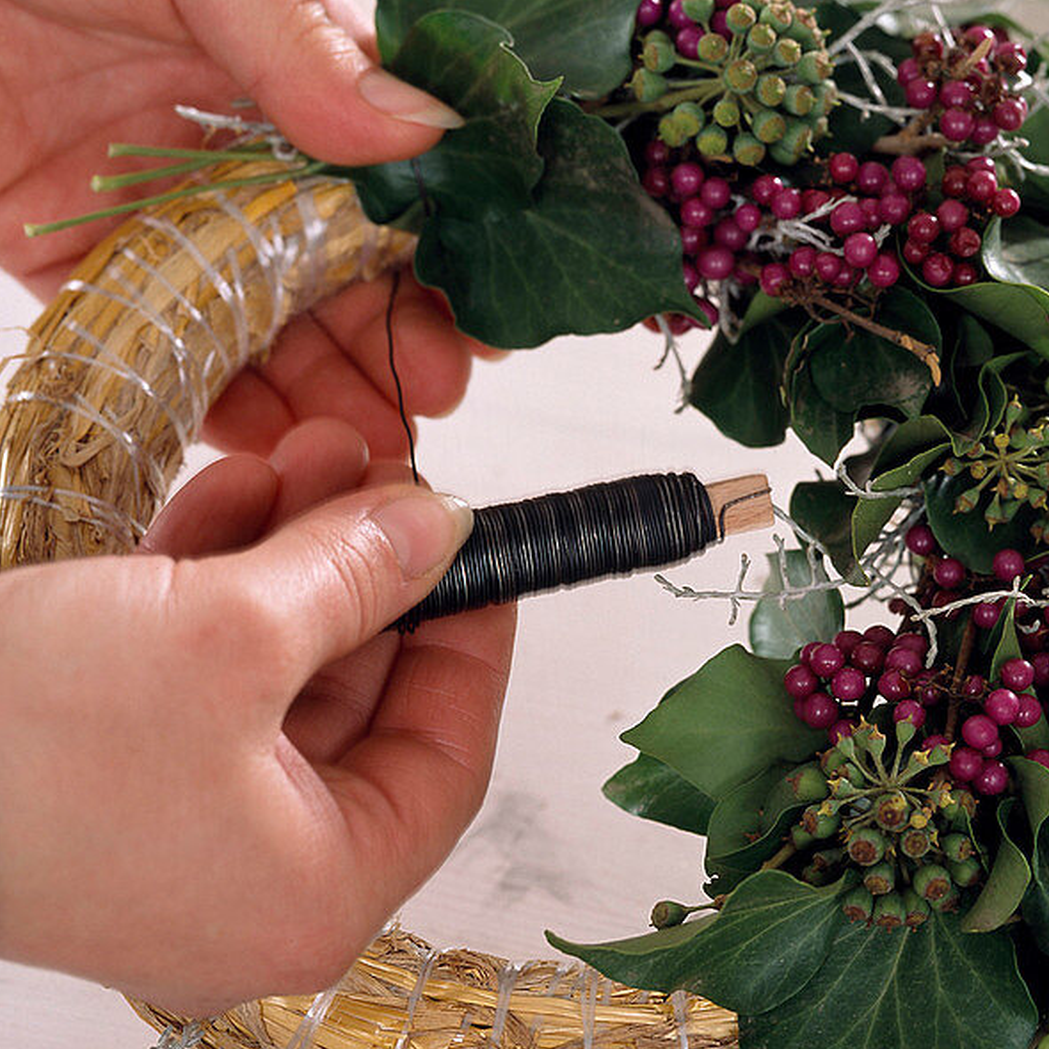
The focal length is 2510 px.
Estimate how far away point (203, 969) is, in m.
0.480
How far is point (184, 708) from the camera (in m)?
0.473
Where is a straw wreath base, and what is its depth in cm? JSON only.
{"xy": [397, 996], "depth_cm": 51.2}
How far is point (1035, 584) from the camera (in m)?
0.527
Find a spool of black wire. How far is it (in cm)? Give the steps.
Pixel: (591, 537)
Edges: (402, 624), (767, 488)
Apparent size = √((767 − 402)² + (624 − 488)²) = 390 px
True size ≈ 8.5 cm
Depth = focal length × true size ÷ apparent size = 2510 × 8.5 ÷ 390 = 54.7 cm
